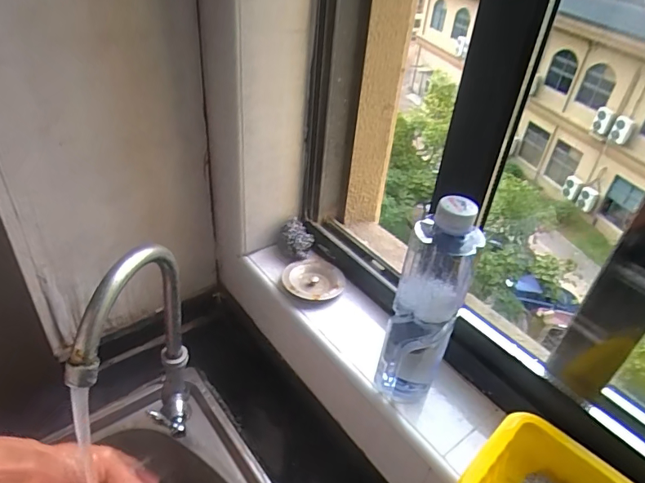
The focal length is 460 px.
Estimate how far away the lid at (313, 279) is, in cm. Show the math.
Edges: (280, 279), (345, 279)
Real size ≈ 8.8 cm
Size in pixels = 345 - 280 = 65 px
Distance = focal length · real size / size in pixels = 460 · 8.8 / 65 = 62.3 cm
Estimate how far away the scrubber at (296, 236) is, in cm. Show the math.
Edges: (296, 217), (296, 259)
Real size ≈ 6.1 cm
Size in pixels = 259 - 217 = 42 px
Distance = focal length · real size / size in pixels = 460 · 6.1 / 42 = 66.8 cm
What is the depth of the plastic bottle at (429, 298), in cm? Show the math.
Edges: (463, 197), (388, 398)
Real size ≈ 21.0 cm
Size in pixels = √((463 - 388)² + (398 - 197)²) = 215 px
Distance = focal length · real size / size in pixels = 460 · 21.0 / 215 = 44.9 cm
